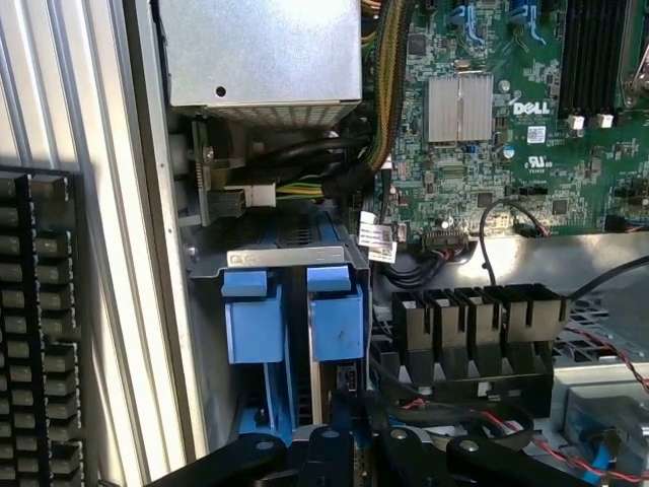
Distance between the black bracket seen at (x=477, y=325) and pixel (x=328, y=86) please
(A) 0.16 m (B) 0.04 m (C) 0.08 m
A
Please determine how far apart the drive cage seen at (x=202, y=266) and the disk seen at (x=335, y=325) are.
(A) 0.09 m (B) 0.06 m
B
Nearer to camera: the power supply seen at (x=259, y=52), or the disk seen at (x=335, y=325)?
(A) the power supply (B) the disk
A
Along the viewing direction, how far away is the drive cage seen at (x=202, y=266)?
(A) 0.30 m (B) 0.59 m (C) 0.15 m (D) 0.08 m
C
